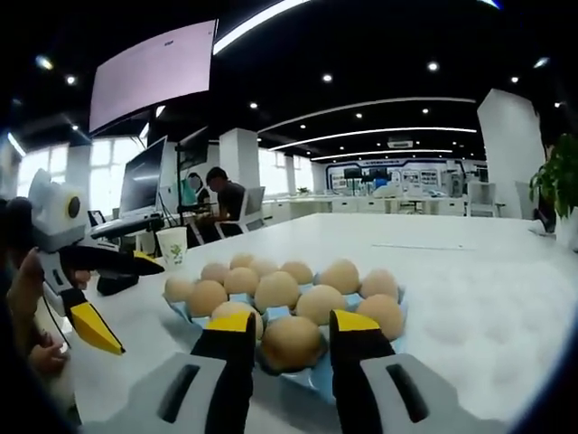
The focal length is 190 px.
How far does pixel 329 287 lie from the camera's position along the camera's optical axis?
0.488 ft

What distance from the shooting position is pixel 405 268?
0.923 ft

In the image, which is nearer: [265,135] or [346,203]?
[346,203]

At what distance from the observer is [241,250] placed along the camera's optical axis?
1.576 feet

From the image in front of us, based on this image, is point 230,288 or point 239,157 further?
point 239,157

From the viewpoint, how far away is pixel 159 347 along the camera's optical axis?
127 mm

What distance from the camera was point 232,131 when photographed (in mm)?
4076

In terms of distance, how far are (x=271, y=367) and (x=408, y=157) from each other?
6.693 metres

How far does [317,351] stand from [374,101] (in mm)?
4352

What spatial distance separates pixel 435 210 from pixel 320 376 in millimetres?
3016

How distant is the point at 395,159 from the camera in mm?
5271

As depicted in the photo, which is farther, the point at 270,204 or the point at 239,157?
the point at 239,157

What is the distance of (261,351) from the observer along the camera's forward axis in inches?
4.06

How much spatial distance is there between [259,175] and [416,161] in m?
4.934

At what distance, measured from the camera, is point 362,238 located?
1.664 ft

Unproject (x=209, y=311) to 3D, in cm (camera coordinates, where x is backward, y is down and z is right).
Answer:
(-14.6, 7.8, -7.3)

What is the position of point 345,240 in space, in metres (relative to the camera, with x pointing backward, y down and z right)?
(-0.498, 0.045, 0.143)

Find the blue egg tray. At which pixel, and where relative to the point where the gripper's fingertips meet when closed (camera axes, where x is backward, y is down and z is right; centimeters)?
(318,380), offset (4.7, 3.3, 0.4)
